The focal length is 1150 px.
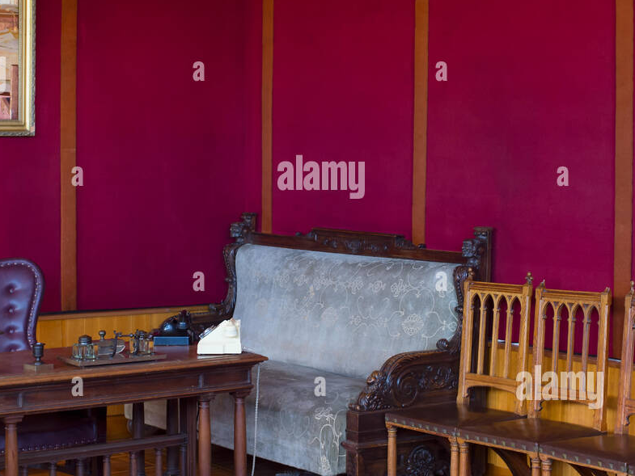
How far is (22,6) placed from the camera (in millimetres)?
6594

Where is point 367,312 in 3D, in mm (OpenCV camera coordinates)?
(264, 392, 6047)

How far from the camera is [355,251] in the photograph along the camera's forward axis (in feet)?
21.1

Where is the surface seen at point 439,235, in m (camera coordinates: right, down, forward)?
(0.65, -0.01, 6.15)

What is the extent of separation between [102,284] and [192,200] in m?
0.80

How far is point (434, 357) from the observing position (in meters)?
5.50

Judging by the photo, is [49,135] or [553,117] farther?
[49,135]

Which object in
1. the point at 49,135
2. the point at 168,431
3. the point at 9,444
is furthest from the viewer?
the point at 49,135

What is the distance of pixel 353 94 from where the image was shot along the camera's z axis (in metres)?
6.68

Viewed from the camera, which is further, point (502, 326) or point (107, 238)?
point (107, 238)

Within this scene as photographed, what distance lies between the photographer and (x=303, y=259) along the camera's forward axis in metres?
6.64

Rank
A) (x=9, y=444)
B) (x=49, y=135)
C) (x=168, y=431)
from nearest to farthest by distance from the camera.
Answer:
(x=9, y=444)
(x=168, y=431)
(x=49, y=135)

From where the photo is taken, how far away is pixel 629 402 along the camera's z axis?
476cm

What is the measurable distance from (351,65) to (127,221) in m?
1.69

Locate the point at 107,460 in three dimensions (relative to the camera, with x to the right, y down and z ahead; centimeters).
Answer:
(-93, 99, 511)

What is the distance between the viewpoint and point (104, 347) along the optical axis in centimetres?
481

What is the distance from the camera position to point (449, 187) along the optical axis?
19.9ft

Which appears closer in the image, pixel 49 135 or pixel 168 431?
pixel 168 431

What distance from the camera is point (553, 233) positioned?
5.50 meters

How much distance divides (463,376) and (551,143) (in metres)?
1.20

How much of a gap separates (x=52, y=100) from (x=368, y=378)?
265 centimetres

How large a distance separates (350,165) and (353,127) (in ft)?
0.73

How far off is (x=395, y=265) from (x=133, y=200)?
190 cm
